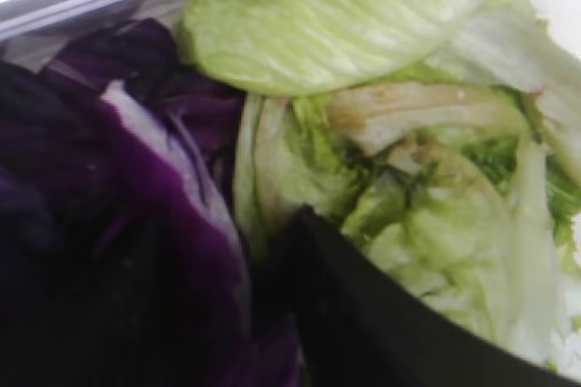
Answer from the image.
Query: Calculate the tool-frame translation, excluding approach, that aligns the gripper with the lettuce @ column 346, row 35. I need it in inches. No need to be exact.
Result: Move the gripper 1 in right and 2 in up.
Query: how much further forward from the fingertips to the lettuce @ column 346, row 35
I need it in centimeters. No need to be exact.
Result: Close to 1 cm.
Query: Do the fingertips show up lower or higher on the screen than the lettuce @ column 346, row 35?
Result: The fingertips are lower in the image.
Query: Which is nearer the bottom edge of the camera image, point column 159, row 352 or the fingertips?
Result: Point column 159, row 352 is nearer the bottom of the camera image than the fingertips.
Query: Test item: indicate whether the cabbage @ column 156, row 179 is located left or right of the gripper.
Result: Should be left.
